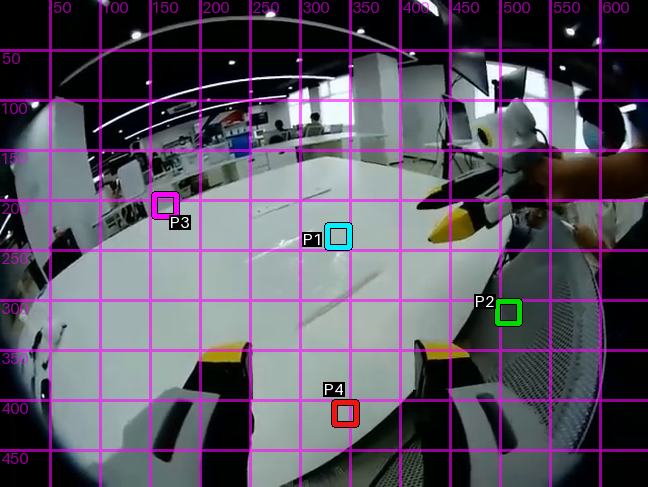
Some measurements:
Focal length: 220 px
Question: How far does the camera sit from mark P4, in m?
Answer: 0.173 meters

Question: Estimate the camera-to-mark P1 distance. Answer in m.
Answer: 0.475 meters

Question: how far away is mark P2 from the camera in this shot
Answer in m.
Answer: 0.188 meters

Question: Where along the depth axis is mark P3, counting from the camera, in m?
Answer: 1.705 meters

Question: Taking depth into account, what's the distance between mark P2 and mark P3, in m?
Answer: 2.492 meters

